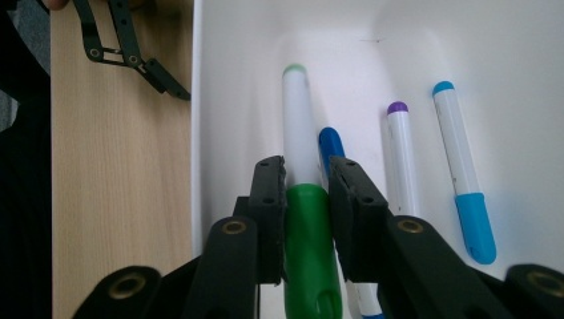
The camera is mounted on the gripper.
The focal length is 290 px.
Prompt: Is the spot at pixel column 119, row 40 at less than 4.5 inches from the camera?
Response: no

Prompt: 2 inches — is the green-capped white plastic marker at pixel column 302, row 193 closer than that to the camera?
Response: no

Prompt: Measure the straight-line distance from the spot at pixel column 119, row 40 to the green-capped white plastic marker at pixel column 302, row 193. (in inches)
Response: 7

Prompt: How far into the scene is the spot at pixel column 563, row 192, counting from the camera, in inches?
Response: 7

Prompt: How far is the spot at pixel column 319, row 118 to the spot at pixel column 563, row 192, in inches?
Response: 6

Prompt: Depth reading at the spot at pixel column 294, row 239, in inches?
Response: 3

